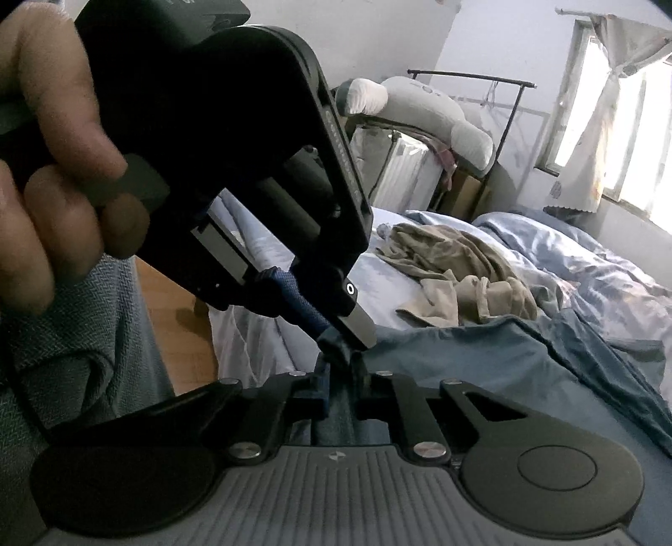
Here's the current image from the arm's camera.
Q1. Estimate the camera's range to pixel column 429, row 50.
A) 89.9 cm B) 43.0 cm C) 188.1 cm
A1. C) 188.1 cm

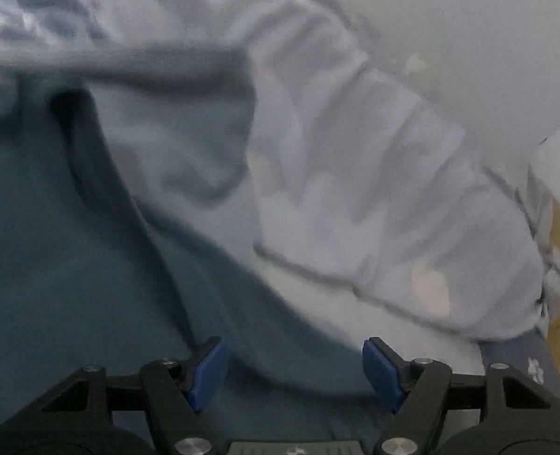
Q2. Estimate the camera's range to pixel column 300, row 299.
A) 19.3 cm B) 31.6 cm
A2. B) 31.6 cm

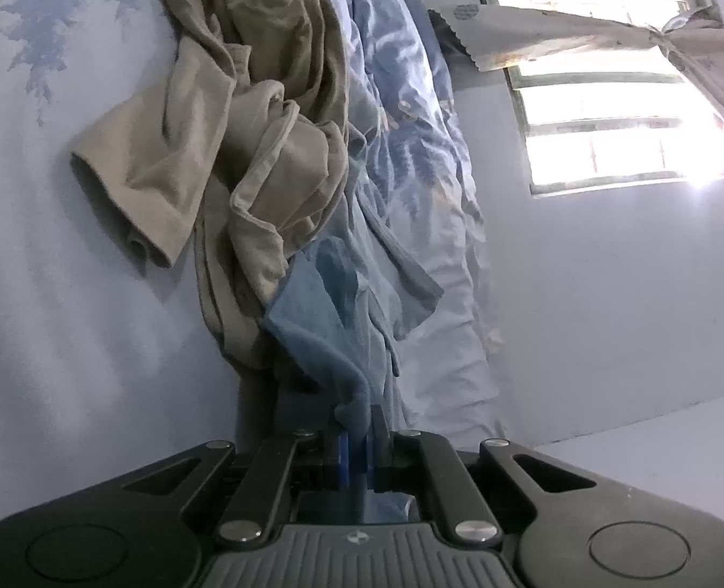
Q3. Estimate the camera's range to pixel column 456, row 58.
A) 247.2 cm B) 119.7 cm C) 57.9 cm
A3. B) 119.7 cm

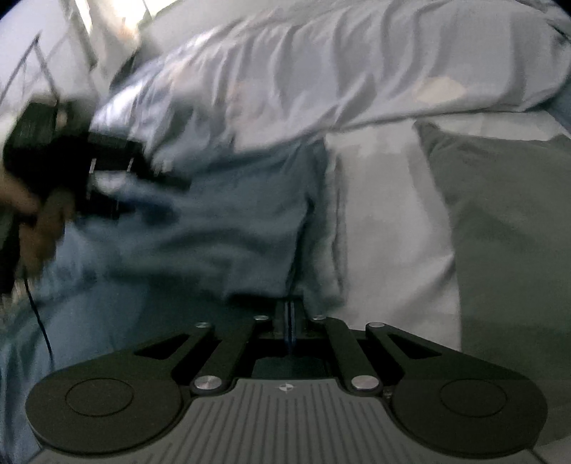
Q4. Estimate the camera's range to pixel column 399, row 71.
A) 40.4 cm B) 69.2 cm C) 203.0 cm D) 118.5 cm
A4. A) 40.4 cm

